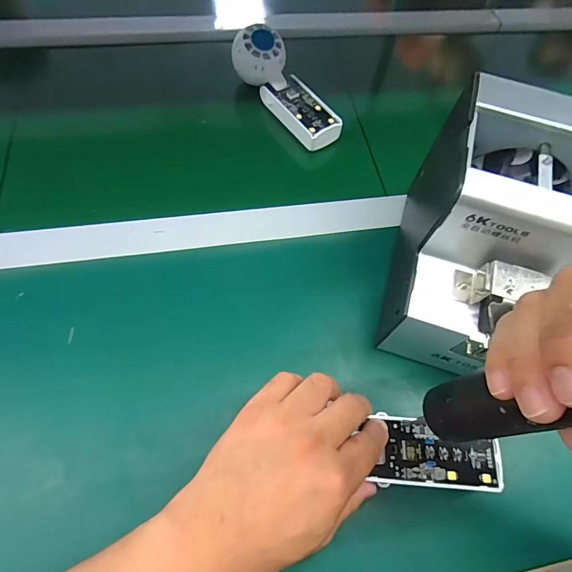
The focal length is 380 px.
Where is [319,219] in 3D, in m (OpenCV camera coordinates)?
(0.036, -0.072, 0.407)

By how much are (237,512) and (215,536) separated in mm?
16

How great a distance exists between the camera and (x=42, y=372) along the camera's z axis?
0.986 feet

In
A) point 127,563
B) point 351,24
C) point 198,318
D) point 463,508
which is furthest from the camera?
point 351,24

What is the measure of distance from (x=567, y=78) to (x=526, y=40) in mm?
229

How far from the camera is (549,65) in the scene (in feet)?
4.68

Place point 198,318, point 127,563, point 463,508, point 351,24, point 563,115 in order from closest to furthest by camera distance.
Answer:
point 127,563
point 563,115
point 463,508
point 198,318
point 351,24

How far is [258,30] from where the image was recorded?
43.7 centimetres

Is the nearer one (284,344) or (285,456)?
(285,456)

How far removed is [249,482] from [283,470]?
19 millimetres

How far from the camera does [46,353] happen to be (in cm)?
30.8

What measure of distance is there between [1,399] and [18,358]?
3.2cm

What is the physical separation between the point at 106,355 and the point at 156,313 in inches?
2.28

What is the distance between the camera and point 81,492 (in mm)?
268

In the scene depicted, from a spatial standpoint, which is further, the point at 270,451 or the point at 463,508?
the point at 463,508

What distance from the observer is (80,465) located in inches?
10.90

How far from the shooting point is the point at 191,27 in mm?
862

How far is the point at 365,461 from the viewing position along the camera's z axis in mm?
223

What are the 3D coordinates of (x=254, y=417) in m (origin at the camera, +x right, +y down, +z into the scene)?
(-0.019, 0.079, 0.227)

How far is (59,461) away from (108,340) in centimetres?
9.6

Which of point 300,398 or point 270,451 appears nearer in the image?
point 270,451

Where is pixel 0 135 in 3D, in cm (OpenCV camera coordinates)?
(-99.3, -52.4, 131.6)

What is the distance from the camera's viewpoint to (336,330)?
35.4 cm
